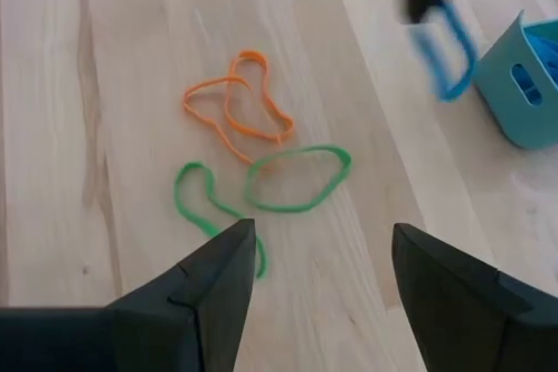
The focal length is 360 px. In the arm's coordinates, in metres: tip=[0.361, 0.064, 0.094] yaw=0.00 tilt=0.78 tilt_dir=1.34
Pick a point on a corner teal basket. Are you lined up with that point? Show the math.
Corner teal basket: at (541, 123)
Where the gripper would land if lowered straight down: (273, 274)
Gap right in the image ≈ 0.190 m
Gap up in the image ≈ 0.107 m
Image right, in the arm's axes = (cos(yaw), sin(yaw)) = (cos(0.00), sin(0.00)) = (1.000, 0.000)
Image up, in the arm's axes = (-sin(yaw), cos(yaw)) = (0.000, 1.000)
Move = gap right × image right + gap up × image up = 0.190 × (1.000, 0.000) + 0.107 × (0.000, 1.000) = (0.190, 0.107) m
New position = tip + move = (0.361, 0.064) + (0.190, 0.107) = (0.551, 0.171) m
Length of the move = √(0.190² + 0.107²) = 0.218 m
Lined up (within 0.02 m)? 0.218 ≥ 0.02, so no
